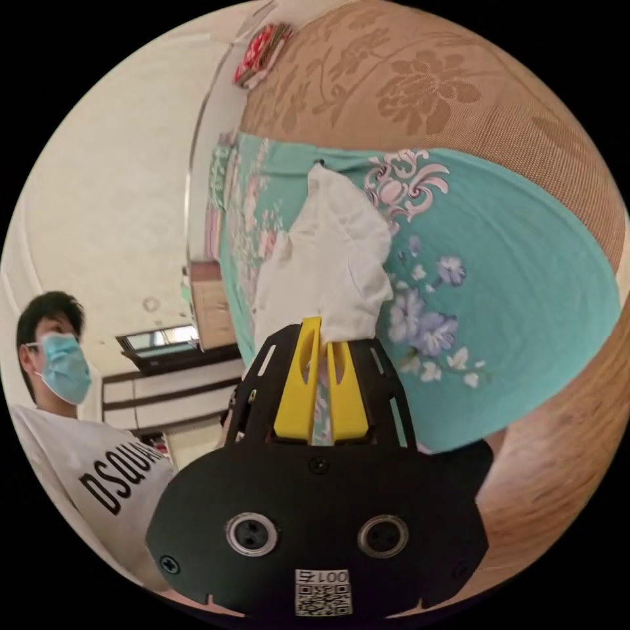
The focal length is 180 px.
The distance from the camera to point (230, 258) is 1147 mm.
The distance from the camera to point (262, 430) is 58 mm.
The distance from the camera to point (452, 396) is 138 mm.
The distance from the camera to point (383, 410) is 65 mm.
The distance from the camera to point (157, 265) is 1509 mm.
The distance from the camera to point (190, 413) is 2432 mm.
